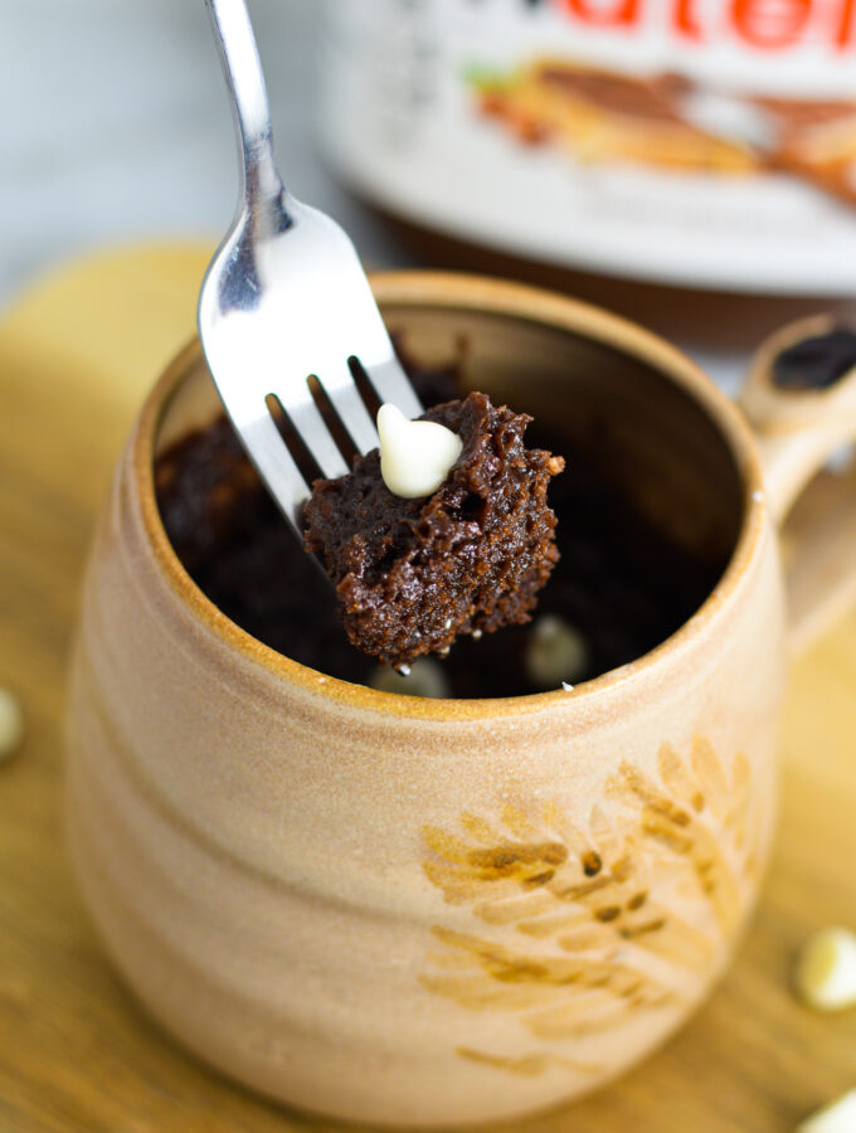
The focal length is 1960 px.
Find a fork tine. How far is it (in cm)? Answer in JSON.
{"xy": [276, 467], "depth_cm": 23.1}
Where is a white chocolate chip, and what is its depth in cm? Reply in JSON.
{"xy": [414, 453], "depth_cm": 21.1}
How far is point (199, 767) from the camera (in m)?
0.22
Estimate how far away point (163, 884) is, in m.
0.23
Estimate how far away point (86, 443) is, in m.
0.34
